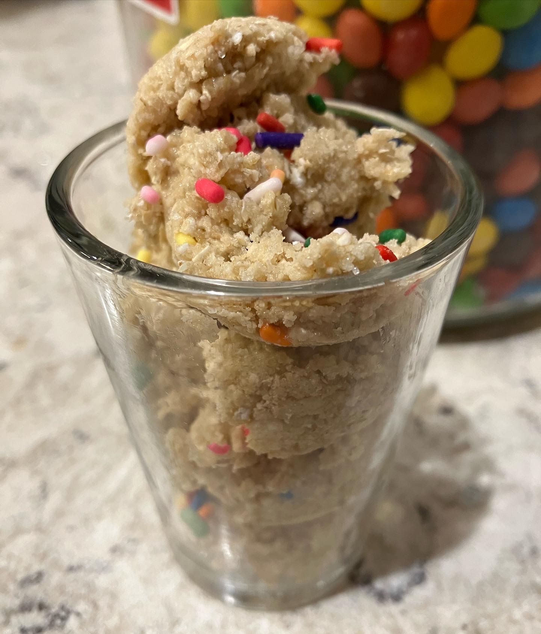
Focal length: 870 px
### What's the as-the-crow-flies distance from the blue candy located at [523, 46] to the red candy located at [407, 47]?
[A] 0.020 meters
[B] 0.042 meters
[A] 0.020 meters

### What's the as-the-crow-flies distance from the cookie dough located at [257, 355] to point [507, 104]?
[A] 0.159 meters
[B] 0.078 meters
[B] 0.078 meters

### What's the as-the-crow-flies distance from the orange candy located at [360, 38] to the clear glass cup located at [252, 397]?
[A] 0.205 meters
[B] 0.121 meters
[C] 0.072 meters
[C] 0.072 meters

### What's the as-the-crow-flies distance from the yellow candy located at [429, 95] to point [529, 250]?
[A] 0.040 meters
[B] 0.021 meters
[A] 0.040 meters

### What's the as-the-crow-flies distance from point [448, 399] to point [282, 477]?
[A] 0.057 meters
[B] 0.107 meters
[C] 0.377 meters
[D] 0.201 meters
[A] 0.057 meters

